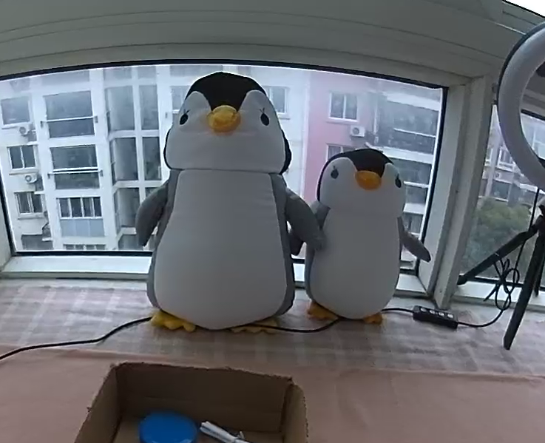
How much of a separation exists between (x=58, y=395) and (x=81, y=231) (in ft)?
0.997

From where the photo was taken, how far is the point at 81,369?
0.436 metres

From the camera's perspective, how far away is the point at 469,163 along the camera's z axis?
22.95 inches

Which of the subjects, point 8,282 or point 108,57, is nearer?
point 108,57

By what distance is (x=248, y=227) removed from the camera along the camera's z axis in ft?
1.641

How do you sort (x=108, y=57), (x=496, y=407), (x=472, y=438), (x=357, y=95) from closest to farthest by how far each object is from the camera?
(x=472, y=438), (x=496, y=407), (x=108, y=57), (x=357, y=95)

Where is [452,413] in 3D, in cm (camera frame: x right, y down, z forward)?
(20.7, 19.0, 44.1)

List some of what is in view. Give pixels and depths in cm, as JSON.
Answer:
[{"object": "blue round lid", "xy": [167, 434], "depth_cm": 34.5}]

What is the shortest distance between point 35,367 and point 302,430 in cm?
30.5

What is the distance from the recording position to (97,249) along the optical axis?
0.656m

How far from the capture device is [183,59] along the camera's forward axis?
0.549 m

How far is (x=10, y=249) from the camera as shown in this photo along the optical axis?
63.0 cm

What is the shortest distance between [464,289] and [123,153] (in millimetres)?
551

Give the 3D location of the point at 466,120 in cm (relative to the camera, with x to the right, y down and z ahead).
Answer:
(26.7, -14.8, 57.3)

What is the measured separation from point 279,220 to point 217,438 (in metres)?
0.257

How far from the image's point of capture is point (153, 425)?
13.85 inches

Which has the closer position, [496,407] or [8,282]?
[496,407]

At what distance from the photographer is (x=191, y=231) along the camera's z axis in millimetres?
500
